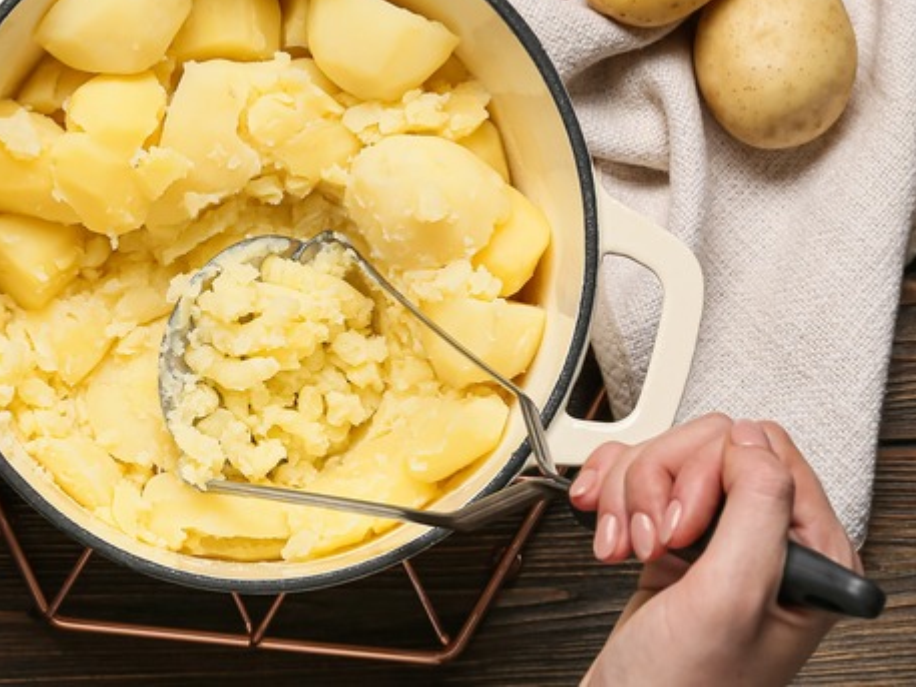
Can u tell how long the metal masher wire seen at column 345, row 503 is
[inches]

5.8 in

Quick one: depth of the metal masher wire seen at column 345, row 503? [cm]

74.9 cm

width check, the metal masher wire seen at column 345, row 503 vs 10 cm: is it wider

No

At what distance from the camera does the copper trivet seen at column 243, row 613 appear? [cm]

86.7 cm

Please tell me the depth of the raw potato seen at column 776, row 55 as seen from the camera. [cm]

81.6 cm

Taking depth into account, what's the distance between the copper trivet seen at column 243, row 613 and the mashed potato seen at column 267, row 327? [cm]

13.9 cm

